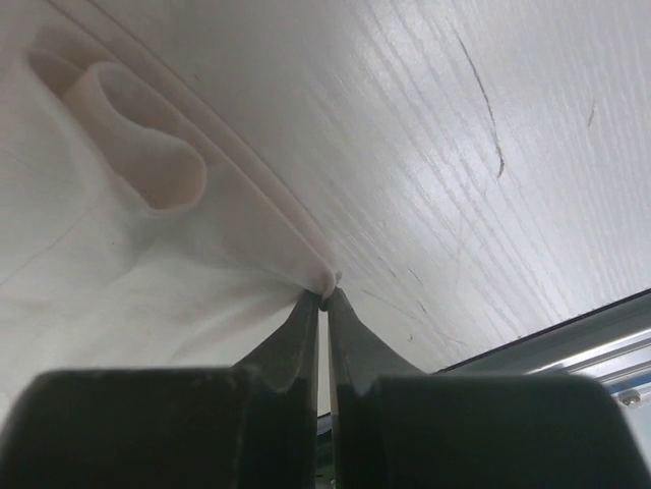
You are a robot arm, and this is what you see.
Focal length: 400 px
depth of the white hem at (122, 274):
15 cm
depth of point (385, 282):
16 cm
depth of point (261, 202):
13 cm
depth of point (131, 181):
12 cm
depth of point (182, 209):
13 cm
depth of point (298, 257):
15 cm
